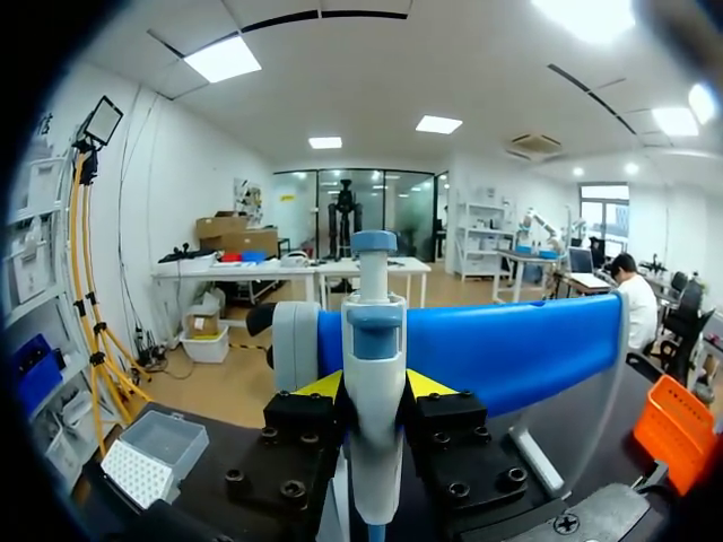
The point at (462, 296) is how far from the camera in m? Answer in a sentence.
It's roughly 3.40 metres from the lens.
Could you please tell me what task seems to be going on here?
Handling a pipette with a gripper
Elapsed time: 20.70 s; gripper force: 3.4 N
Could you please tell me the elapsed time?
20.70 s
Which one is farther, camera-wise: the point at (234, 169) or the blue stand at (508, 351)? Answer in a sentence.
The point at (234, 169) is more distant.
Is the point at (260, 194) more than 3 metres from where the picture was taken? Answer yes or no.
Yes
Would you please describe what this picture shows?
A gripper holds a white and blue pipette in front of a blue stand on a dark table, in a bright lab with white tables, shelves, a yellow tripod and a person seated on the right.
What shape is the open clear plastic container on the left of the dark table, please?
Rectangular box
